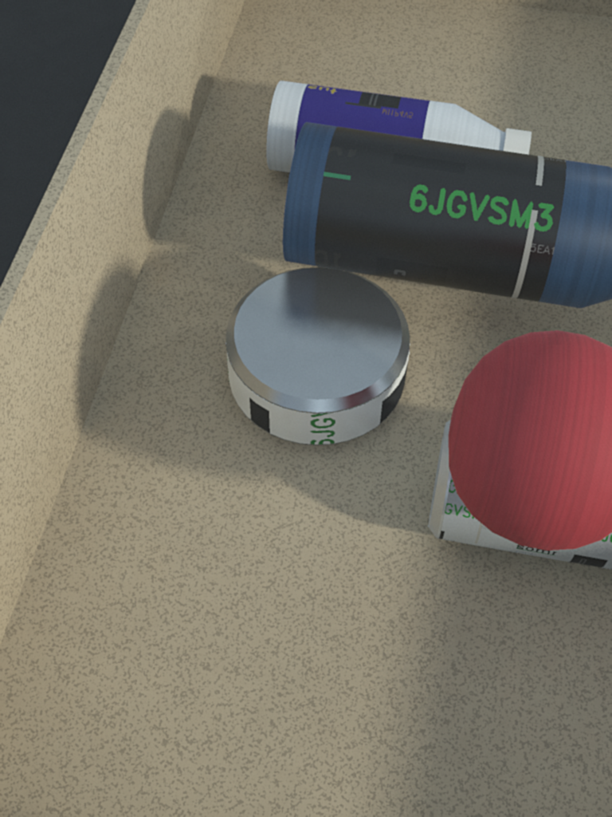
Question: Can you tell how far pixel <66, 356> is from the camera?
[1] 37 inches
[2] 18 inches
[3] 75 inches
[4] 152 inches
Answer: [2] 18 inches

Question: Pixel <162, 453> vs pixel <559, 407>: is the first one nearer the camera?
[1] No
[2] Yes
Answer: [1] No

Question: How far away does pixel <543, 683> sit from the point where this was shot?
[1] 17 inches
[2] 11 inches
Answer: [1] 17 inches

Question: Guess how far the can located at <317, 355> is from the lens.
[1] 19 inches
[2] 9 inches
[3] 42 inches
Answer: [1] 19 inches

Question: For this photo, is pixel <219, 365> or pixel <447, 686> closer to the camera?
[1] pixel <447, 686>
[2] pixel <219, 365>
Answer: [1] pixel <447, 686>

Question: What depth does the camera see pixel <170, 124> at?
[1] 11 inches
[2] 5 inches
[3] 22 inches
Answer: [3] 22 inches

